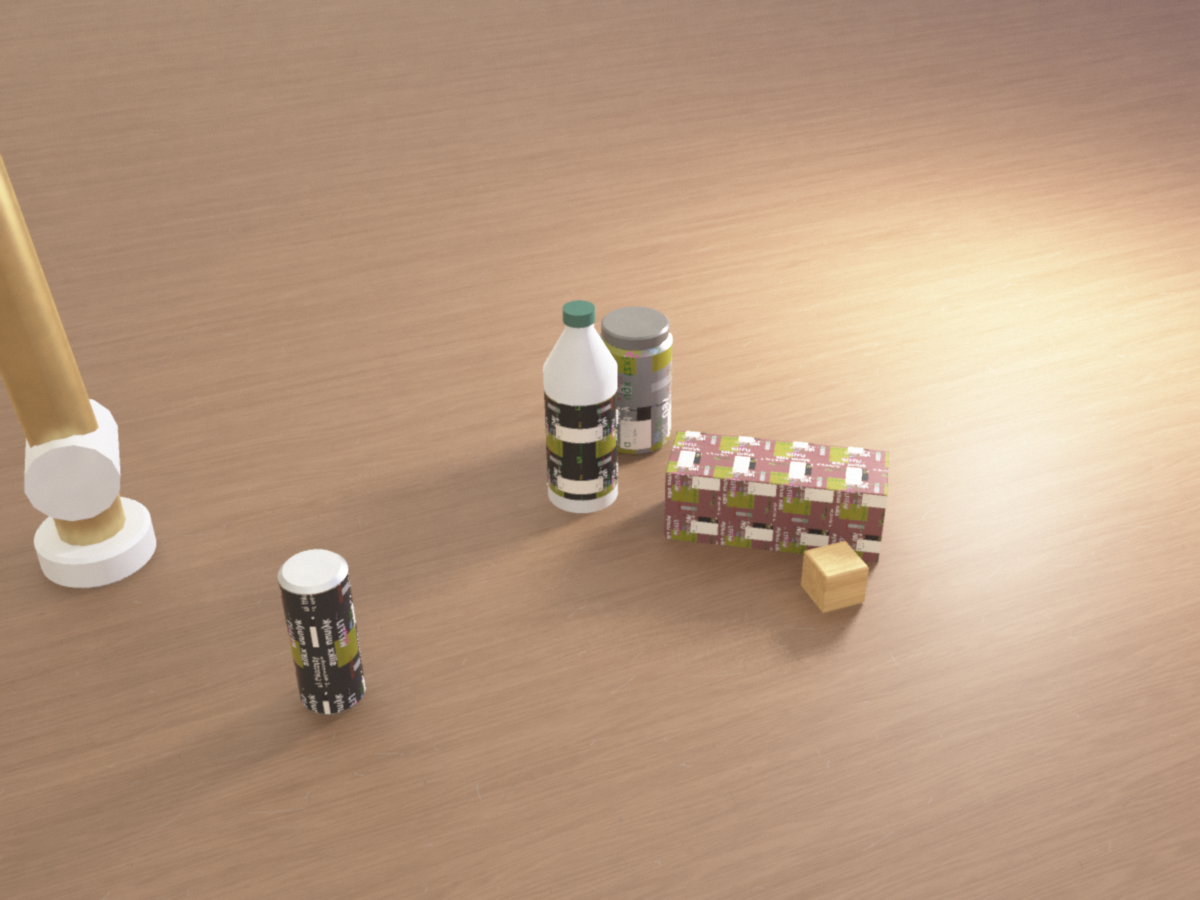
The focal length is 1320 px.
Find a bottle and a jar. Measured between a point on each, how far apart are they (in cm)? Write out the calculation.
Bottle: at (581, 415), depth: about 122.8 cm
Jar: at (640, 376), depth: about 131.4 cm
Offset in the image plane: about 7.1 cm
Depth offset = 131.4 - 122.8 = 8.6 cm
Straight-line distance = sqrt(offset in the image plane^2 + depth offset^2) = sqrt(7.1^2 + 8.6^2) = 11.2 cm
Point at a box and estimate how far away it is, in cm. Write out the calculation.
Location: (775, 494)
Edges: (665, 482), (885, 507)
Apparent size = sqrt((885 - 665)^2 + (507 - 482)^2) = 221 px
Real size: about 19.9 cm
Distance = focal length * real size / apparent size = 1320 * 19.9 / 221 = 118.9 cm
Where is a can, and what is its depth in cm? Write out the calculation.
Location: (322, 631)
Edges: (289, 638), (356, 625)
Apparent size = sqrt((356 - 289)^2 + (638 - 625)^2) = 68 px
Real size: about 5.1 cm
Distance = focal length * real size / apparent size = 1320 * 5.1 / 68 = 99.0 cm
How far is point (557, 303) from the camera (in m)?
1.66
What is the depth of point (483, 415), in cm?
144.1
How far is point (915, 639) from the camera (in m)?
1.14
